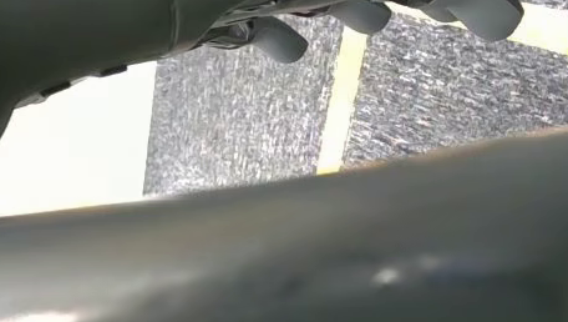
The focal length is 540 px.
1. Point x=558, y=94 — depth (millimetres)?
493 mm
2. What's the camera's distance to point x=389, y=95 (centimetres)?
65.4 cm
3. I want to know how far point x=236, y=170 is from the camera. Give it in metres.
0.920 m
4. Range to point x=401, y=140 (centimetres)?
64.8 cm
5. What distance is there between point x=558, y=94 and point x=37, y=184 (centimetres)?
96.0 cm
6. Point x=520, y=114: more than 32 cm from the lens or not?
yes
